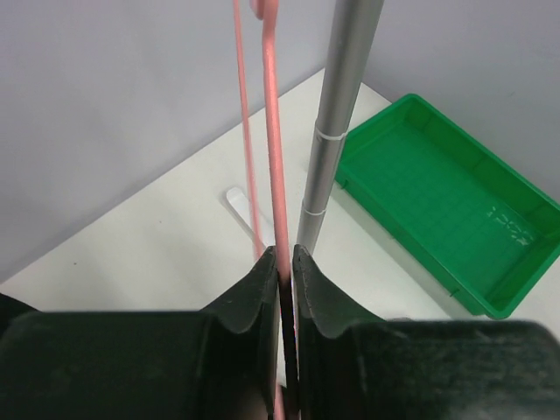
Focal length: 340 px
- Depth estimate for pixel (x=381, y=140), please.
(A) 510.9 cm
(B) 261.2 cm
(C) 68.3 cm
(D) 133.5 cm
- (C) 68.3 cm
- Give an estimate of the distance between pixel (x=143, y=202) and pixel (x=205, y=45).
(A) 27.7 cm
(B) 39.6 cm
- (A) 27.7 cm
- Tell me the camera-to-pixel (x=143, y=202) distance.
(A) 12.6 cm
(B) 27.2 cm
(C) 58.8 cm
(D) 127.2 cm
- (C) 58.8 cm
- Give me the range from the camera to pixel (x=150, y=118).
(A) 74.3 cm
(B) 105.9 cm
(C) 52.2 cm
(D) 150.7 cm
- (C) 52.2 cm
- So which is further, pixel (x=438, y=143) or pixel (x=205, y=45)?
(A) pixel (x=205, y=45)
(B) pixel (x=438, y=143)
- (B) pixel (x=438, y=143)
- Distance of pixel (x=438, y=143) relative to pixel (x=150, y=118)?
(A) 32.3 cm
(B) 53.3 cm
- (B) 53.3 cm
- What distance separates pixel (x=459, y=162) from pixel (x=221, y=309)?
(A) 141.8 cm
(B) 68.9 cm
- (B) 68.9 cm
